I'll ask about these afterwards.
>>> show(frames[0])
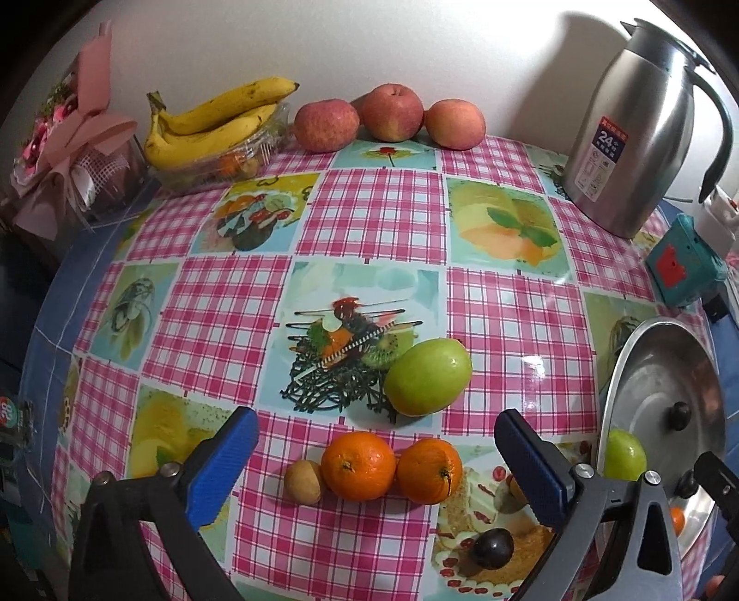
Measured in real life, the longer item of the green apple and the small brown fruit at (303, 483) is the green apple.
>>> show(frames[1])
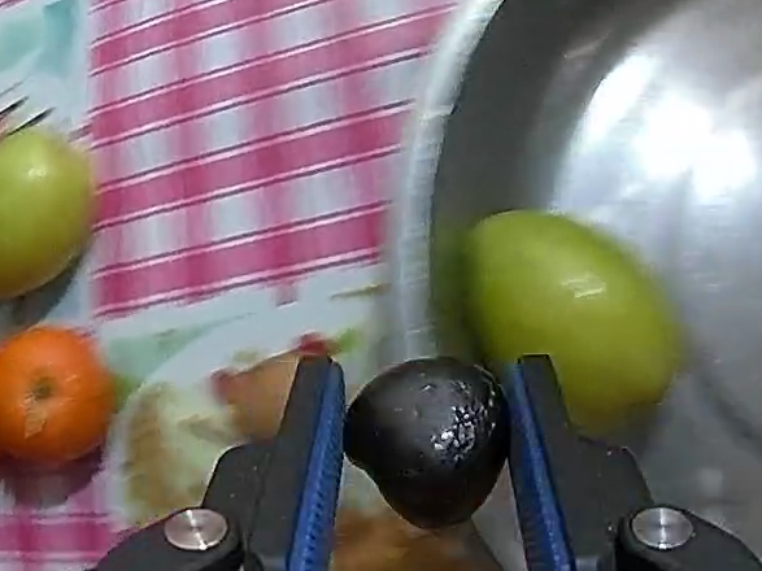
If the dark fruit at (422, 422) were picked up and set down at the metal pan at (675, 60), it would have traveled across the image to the right.
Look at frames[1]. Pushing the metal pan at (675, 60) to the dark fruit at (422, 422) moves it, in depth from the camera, closer
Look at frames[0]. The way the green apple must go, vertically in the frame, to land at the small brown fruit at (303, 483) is down.
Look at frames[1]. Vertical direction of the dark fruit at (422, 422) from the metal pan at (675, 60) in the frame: down
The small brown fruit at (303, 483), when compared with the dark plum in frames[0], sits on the left.
